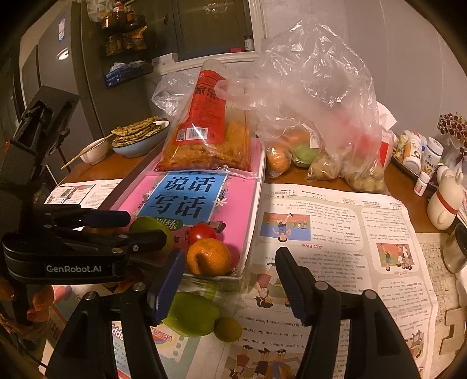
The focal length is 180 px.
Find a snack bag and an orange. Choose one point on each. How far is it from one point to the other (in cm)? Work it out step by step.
Snack bag: at (210, 137), depth ~ 27.2 cm
Orange: at (208, 257), depth ~ 13.9 cm
Gap in the image plane ~ 15.0 cm
Depth gap = 27.2 - 13.9 = 13.3 cm
Total distance = sqrt(gap in the image plane**2 + depth gap**2) = sqrt(15.0**2 + 13.3**2) = 20.0 cm
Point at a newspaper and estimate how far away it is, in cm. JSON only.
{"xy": [88, 194], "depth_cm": 32.1}
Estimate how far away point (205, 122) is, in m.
0.278
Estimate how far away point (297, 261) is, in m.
0.175
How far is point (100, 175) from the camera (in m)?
0.380
